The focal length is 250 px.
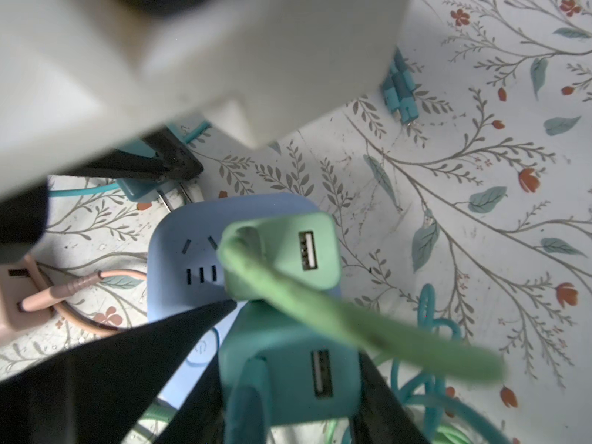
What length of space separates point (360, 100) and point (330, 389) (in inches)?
6.66

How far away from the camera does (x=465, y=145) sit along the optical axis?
17.8 centimetres

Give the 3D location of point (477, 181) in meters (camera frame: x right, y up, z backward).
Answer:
(0.126, 0.027, -0.175)

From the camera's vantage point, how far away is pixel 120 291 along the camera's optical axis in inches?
5.99

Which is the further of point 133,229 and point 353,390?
point 133,229

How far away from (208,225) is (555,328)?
0.22 meters

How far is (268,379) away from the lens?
6.9 cm

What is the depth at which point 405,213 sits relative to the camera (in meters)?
0.17

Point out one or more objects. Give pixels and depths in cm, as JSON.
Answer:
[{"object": "blue socket block", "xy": [171, 250], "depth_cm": 12.5}]

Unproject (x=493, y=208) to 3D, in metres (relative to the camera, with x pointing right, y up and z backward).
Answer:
(0.136, 0.009, -0.173)

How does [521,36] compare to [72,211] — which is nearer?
[72,211]

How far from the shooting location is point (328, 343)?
71 mm

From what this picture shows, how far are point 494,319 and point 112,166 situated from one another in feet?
0.76

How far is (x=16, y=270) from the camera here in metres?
0.14

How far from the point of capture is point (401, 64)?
17.1cm

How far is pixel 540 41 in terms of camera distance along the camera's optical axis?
0.19m

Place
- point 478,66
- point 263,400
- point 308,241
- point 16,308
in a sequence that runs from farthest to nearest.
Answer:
point 478,66, point 16,308, point 308,241, point 263,400
